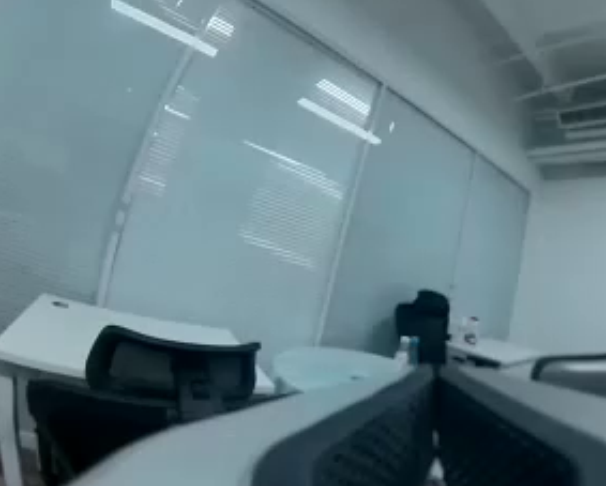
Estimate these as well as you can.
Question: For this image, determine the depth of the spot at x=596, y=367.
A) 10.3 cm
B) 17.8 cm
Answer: A

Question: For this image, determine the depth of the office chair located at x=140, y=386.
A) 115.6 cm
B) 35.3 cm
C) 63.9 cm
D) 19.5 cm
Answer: C

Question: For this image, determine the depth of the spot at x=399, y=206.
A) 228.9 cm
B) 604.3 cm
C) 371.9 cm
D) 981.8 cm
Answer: A

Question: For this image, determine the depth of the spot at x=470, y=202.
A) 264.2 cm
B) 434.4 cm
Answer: A

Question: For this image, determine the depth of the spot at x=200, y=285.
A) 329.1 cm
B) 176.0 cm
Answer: B

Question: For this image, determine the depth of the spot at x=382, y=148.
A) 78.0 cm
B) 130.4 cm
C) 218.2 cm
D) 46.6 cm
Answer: C

